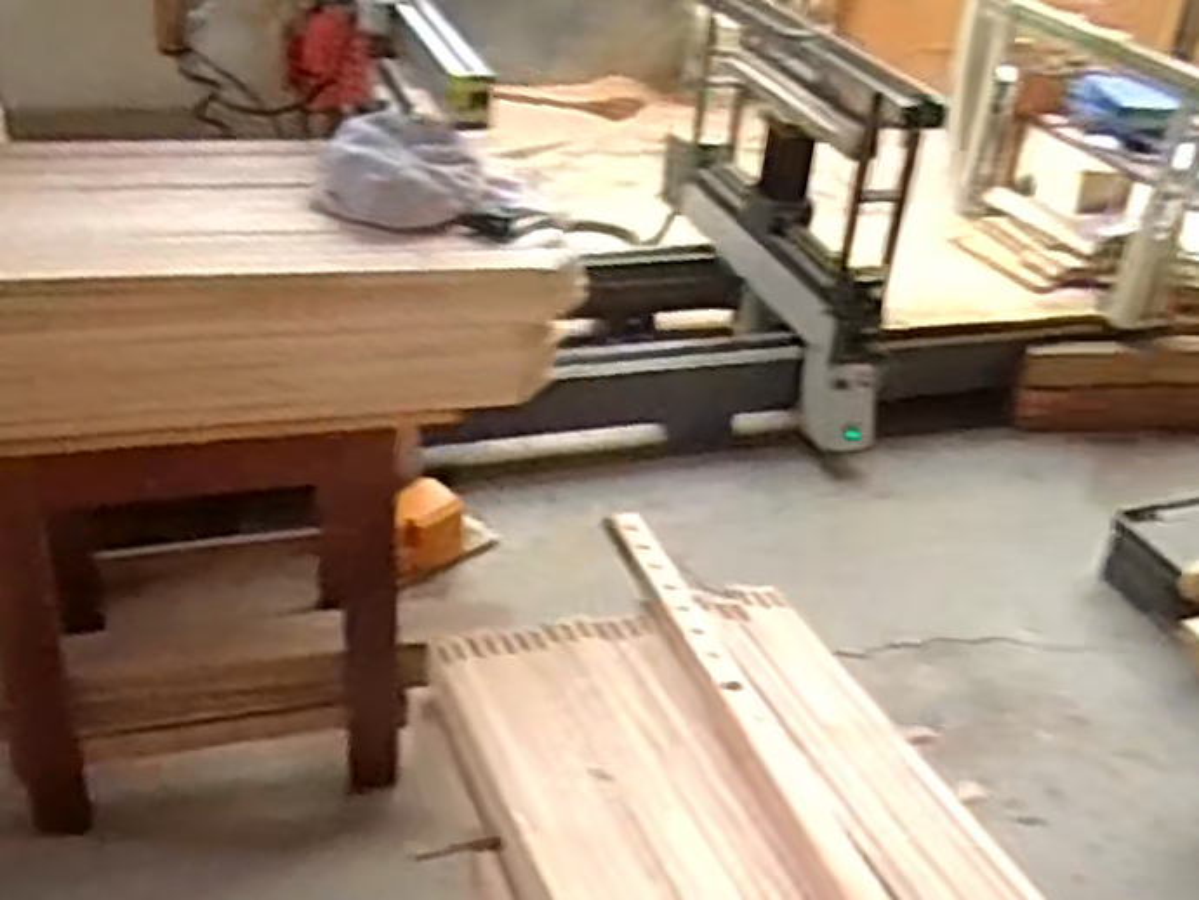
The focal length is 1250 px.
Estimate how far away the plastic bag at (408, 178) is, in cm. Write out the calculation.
Endpoints: (317, 172), (482, 172)
Physical size ≈ 22.9 cm
Apparent size = 482 − 317 = 165 px
Depth = focal length × physical size / apparent size = 1250 × 22.9 / 165 = 173.5 cm
